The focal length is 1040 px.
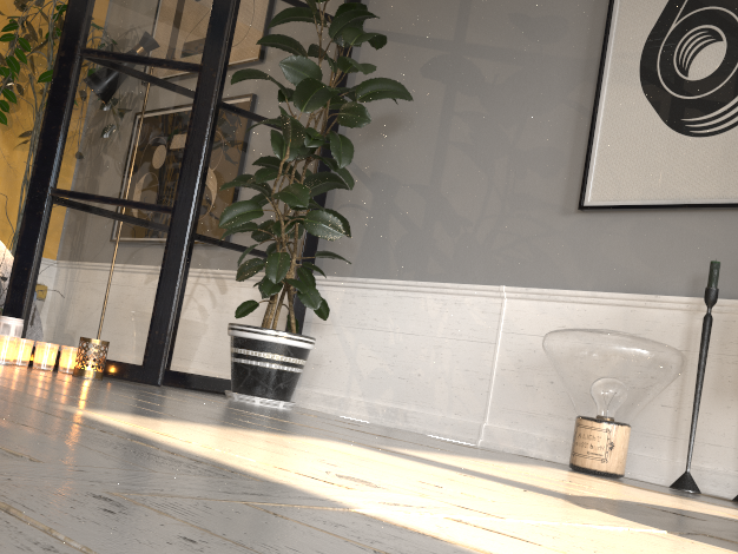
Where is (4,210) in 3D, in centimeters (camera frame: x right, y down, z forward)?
(-231, -42, 653)

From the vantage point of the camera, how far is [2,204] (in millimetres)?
6527

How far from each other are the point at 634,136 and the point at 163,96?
173 cm

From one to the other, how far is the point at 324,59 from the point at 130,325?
1.44 m

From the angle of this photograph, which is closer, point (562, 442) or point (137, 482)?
point (137, 482)

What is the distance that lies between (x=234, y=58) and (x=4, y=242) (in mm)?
2782

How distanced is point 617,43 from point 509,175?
63 cm

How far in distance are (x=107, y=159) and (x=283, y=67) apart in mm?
752

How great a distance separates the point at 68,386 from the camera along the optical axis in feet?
9.56

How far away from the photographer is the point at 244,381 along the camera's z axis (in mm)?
4056

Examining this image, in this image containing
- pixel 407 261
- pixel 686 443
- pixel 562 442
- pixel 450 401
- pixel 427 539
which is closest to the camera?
pixel 427 539

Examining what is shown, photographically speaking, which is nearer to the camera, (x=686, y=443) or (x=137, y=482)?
(x=137, y=482)

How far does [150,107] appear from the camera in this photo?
12.9 ft

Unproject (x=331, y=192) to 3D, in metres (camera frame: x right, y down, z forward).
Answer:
(-0.17, -0.39, 4.82)

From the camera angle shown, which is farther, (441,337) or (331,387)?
(331,387)

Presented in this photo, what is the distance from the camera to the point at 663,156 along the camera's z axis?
352 cm

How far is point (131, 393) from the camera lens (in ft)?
10.3

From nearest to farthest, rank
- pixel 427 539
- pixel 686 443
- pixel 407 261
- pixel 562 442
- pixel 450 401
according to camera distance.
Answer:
pixel 427 539 < pixel 686 443 < pixel 562 442 < pixel 450 401 < pixel 407 261

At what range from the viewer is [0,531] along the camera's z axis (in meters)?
0.74

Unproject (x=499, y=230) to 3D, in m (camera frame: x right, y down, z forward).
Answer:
(0.50, -0.18, 4.02)

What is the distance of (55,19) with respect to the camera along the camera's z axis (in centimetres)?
591

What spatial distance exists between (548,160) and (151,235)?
151 cm

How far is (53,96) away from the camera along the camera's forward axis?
393 centimetres
